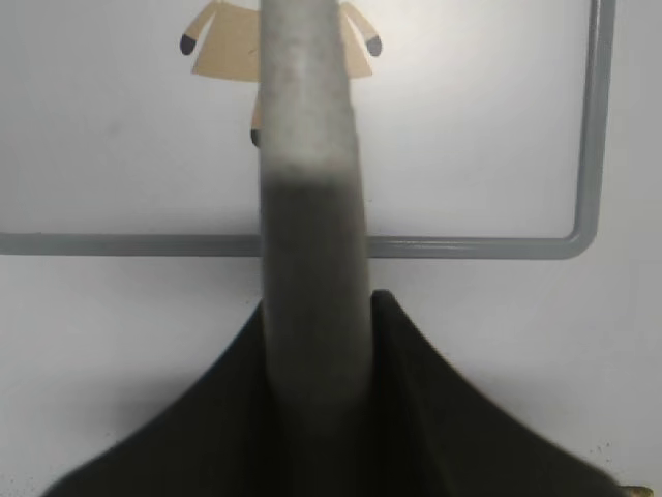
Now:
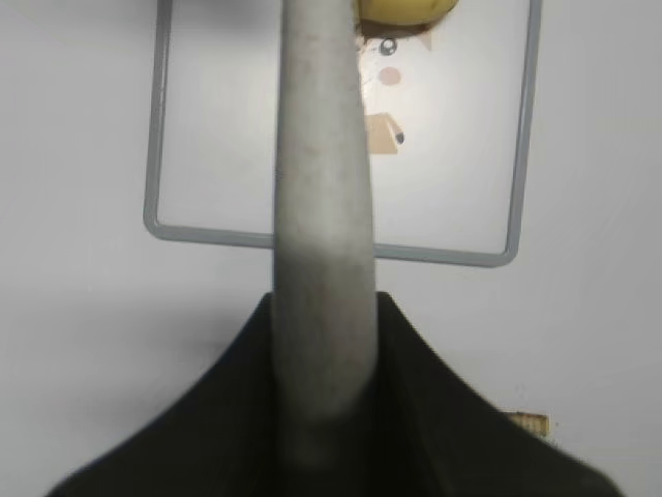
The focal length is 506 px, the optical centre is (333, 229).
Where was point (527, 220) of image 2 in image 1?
[613, 173]
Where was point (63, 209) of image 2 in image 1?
out of view
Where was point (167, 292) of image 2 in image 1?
[40, 327]
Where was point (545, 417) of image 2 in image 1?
[648, 489]
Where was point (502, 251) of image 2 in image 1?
[568, 234]
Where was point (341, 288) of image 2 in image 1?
moved
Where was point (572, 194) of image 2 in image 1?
out of view
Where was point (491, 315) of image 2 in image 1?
[553, 335]
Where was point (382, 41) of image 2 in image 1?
out of view
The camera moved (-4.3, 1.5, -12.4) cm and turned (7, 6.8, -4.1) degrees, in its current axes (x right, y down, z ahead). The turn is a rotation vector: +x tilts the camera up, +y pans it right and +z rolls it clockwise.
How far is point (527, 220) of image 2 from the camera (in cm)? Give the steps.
Match in image 1: (613, 173)
Lens distortion: small
With the camera's turn undone = (613, 173) rotated by (-7, -6.8, 4.1) degrees = (539, 253)
Disparity in y = 253 − 220 = 33 px
Pixels from centre = 253 − 229 = 24 px
Depth = (focal length × move down − pixels from centre × move ahead) / disparity = (506 × 1.5 − 24 × (-12.4)) / 33 = (759 − (-297.6)) / 33 = 1056.6 / 33 = 32.0 cm
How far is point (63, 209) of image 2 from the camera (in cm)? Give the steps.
Match in image 1: out of view, so can't triangulate
Estimated depth ≈ 29.9 cm
